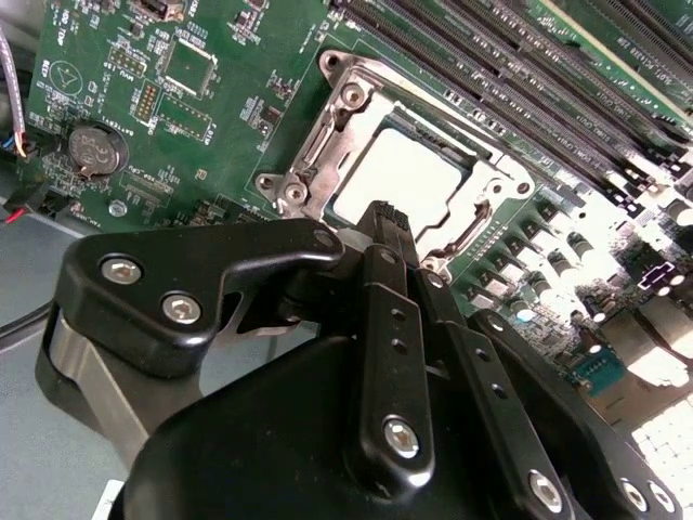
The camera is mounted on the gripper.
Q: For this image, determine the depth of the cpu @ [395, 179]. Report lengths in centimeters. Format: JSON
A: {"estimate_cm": 17.2}
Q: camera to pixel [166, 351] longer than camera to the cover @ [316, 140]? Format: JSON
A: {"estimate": false}
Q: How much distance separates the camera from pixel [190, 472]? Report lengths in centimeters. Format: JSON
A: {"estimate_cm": 5.3}
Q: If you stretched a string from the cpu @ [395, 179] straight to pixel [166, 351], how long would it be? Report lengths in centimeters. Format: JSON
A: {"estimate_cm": 12.4}
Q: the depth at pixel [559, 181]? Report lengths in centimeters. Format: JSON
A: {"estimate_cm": 18.0}
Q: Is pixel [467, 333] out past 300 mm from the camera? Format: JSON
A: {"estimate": false}
